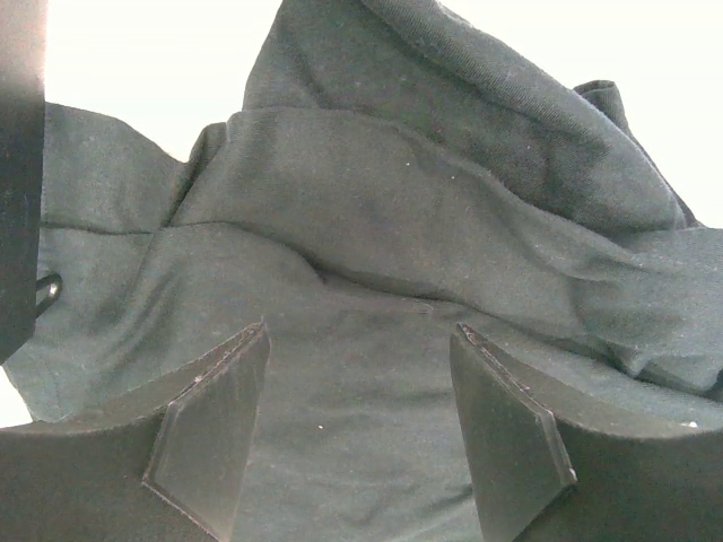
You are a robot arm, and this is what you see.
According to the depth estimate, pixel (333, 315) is 20 centimeters from the camera.
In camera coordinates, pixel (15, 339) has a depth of 18 centimeters.
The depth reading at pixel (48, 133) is 17 centimeters.
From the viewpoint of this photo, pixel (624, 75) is 16 centimeters away.
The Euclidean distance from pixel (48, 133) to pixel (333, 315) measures 13 centimeters.
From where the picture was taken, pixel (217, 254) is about 18 centimeters away.
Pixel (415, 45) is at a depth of 13 centimeters.
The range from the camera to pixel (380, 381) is 22 centimeters.
